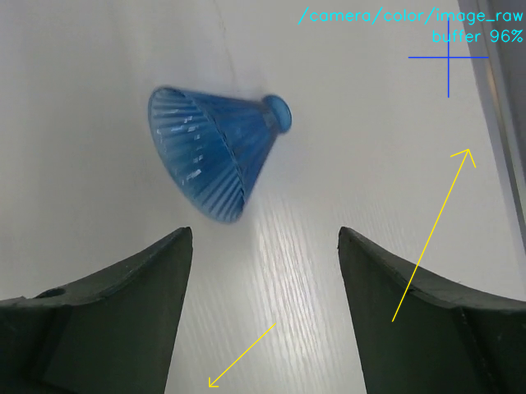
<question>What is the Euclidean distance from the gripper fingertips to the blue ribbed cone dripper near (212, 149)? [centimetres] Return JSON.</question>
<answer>{"result_cm": 11.0}</answer>
